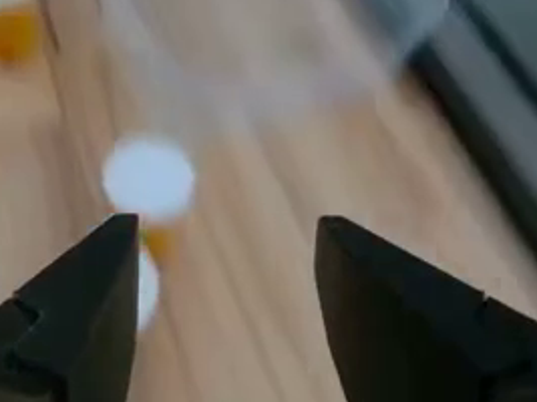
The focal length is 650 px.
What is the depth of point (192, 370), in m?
0.332
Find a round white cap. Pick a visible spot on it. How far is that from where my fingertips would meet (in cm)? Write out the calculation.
Where the fingertips would meet: at (237, 240), depth ≈ 10.9 cm
Round white cap: at (149, 177), depth ≈ 32.1 cm
Forward = object depth − fingertip depth = 32.1 − 10.9 = 21.2 cm
Right of the fingertips ≈ -2.2 cm
Down from the fingertips ≈ 0.5 cm
Straight-line distance = √(forward² + right² + down²) = √(21.2² + (-2.2)² + 0.5²) = 21.3 cm
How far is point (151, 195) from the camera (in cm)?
31.6
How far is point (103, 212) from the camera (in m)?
0.378
